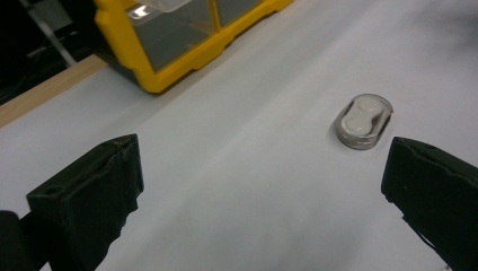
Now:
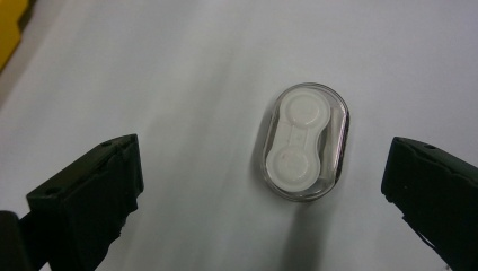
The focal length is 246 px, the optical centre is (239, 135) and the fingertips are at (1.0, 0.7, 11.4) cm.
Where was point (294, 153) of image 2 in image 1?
[358, 119]
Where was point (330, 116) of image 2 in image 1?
[381, 112]
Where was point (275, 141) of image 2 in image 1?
[349, 112]
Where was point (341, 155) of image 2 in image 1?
[380, 131]
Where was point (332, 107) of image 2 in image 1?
[384, 108]
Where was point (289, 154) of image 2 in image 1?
[355, 119]
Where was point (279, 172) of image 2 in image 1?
[347, 124]
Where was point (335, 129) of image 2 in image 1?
[382, 118]
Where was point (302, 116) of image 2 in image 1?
[366, 106]
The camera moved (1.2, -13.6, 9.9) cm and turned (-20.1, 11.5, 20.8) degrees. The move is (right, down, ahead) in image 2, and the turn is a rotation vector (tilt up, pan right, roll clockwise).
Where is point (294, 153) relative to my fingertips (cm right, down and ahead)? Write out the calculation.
Match in image 1: (358, 119)
Lens distortion: small
With the camera's turn undone = (358, 119) rotated by (20.1, -11.5, -20.8) degrees = (283, -3)
Parallax in y = -3 - 153 = -156 px
Pixels from centre = -3 - 135 = -138 px
Depth = (focal length × move down - pixels from centre × move ahead) / parallax = (246 × (-13.6) - (-138) × 9.9) / (-156) = (-3345.6 - (-1366.2)) / (-156) = -1979.4 / (-156) = 12.7 cm
Right of the camera = (x - centre x) × depth / focal length = (294 - 239) × 12.7 / 246 = 2.8 cm
Down from the camera = (y - centre y) × depth / focal length = (153 - 135) × 12.7 / 246 = 0.9 cm
From the fingertips = (right, down, depth) - fingertips = (2.8, 0.9, 12.7) - (1.0, 0.7, 11.4) = (1.8, 0.2, 1.3) cm
Would closing now pinch that exact spot? maybe
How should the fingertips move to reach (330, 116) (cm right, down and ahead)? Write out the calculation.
Match in image 1: (381, 112)
Lens distortion: small
With the camera's turn undone = (381, 112) rotated by (20.1, -11.5, -20.8) degrees = (302, -19)
Parallax in y = -19 - 116 = -135 px
Pixels from centre = -19 - 135 = -154 px
Depth = (focal length × move down - pixels from centre × move ahead) / parallax = (246 × (-13.6) - (-154) × 9.9) / (-135) = (-3345.6 - (-1524.6)) / (-135) = -1821 / (-135) = 13.5 cm
Right of the camera = (x - centre x) × depth / focal length = (330 - 239) × 13.5 / 246 = 5.0 cm
Down from the camera = (y - centre y) × depth / focal length = (116 - 135) × 13.5 / 246 = -1.0 cm
From the fingertips = (right, down, depth) - fingertips = (5.0, -1.0, 13.5) - (1.0, 0.7, 11.4) = (4.0, -1.7, 2.1) cm
Would closing now pinch that exact spot? no
